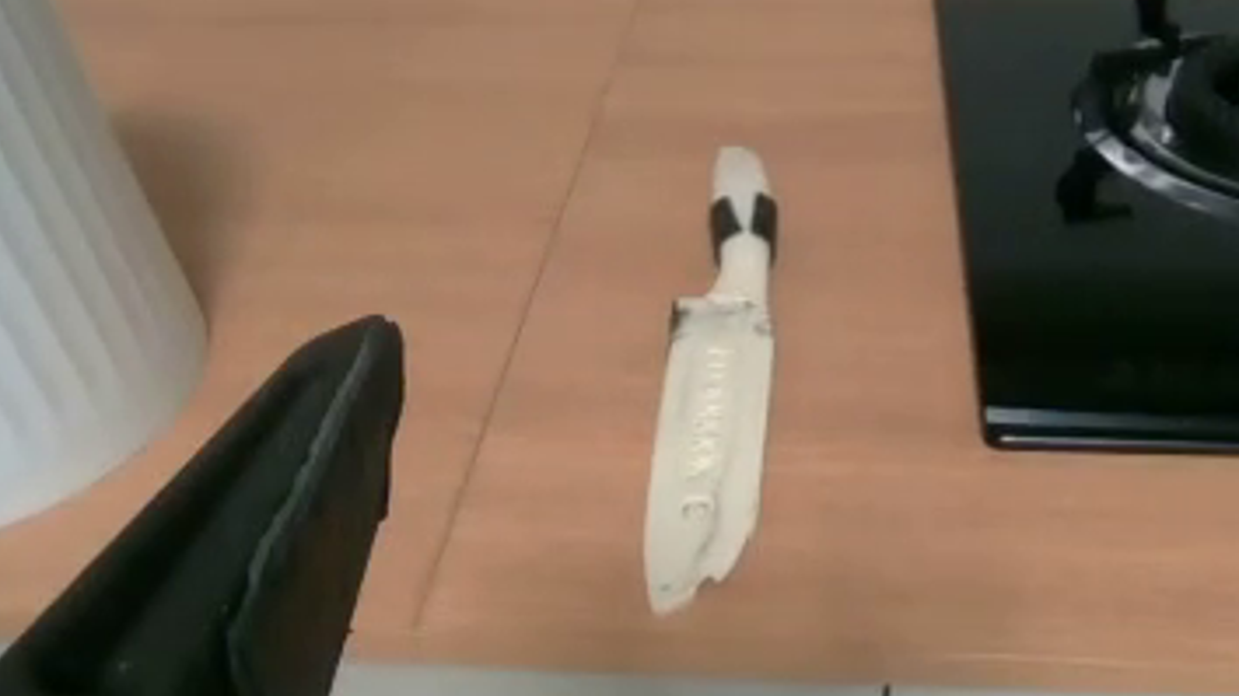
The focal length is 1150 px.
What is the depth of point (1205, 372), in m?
0.452
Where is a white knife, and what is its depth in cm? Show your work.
Pixel: (705, 491)
Edges: (665, 377), (769, 388)
Size in the image = sqrt((769 - 665)^2 + (388 - 377)^2) = 105 px
True size: about 3.9 cm
Depth = focal length * true size / size in the image = 1150 * 3.9 / 105 = 42.7 cm
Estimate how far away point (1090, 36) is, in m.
0.648
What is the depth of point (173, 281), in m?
0.457
